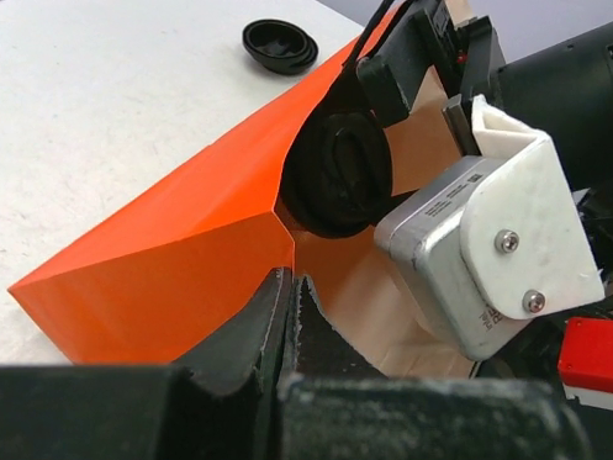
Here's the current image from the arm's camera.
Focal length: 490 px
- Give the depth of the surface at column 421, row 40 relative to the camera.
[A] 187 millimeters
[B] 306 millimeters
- A
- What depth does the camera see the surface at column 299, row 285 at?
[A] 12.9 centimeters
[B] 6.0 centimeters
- A
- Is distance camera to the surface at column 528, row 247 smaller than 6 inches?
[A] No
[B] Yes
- B
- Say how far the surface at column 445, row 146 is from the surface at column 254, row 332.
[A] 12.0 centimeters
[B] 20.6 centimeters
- B
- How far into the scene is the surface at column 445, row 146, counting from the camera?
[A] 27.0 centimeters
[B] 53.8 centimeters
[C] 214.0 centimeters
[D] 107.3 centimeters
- A
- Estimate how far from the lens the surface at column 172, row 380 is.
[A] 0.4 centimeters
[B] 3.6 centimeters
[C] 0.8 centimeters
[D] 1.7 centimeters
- B
